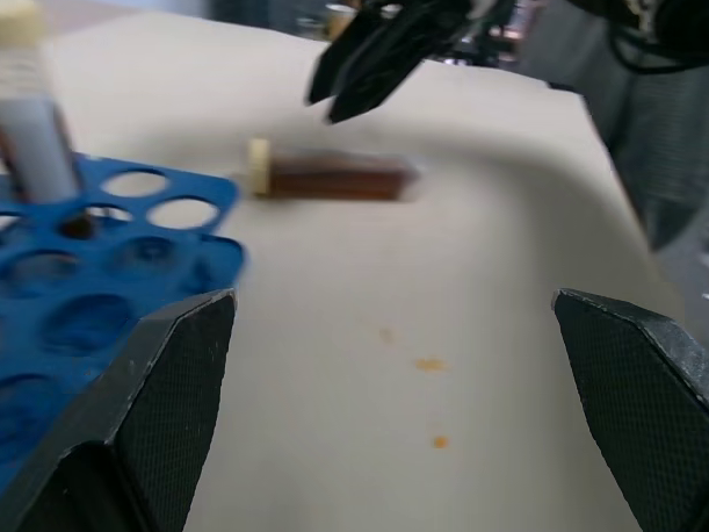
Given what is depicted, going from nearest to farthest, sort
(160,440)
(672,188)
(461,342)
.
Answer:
(160,440)
(461,342)
(672,188)

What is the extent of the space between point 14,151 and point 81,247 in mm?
49

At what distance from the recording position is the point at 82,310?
0.15 metres

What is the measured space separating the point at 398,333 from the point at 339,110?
0.409ft

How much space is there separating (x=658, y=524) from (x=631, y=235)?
0.28 m

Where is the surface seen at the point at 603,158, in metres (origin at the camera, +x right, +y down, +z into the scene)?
(0.222, -0.096, 0.407)

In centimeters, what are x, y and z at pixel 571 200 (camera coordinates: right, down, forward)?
(15.7, -4.8, 33.1)

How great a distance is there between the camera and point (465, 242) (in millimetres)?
275

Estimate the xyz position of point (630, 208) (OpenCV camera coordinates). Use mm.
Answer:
(202, -42, 333)

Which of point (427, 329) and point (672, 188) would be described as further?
point (672, 188)

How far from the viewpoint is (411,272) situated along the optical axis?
24.8 centimetres

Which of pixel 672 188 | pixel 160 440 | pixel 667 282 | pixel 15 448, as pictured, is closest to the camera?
pixel 160 440

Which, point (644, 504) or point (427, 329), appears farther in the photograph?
point (427, 329)

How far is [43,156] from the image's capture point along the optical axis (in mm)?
184

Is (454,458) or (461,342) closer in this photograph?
(454,458)

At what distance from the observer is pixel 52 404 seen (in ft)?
0.41

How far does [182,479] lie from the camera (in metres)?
0.07

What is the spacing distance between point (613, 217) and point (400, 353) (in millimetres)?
211

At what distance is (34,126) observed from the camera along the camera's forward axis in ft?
0.58

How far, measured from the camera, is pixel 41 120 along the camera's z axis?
0.581 feet

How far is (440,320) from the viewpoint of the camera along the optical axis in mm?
221

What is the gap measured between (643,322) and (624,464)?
24 millimetres

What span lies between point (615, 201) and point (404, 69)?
20.1cm
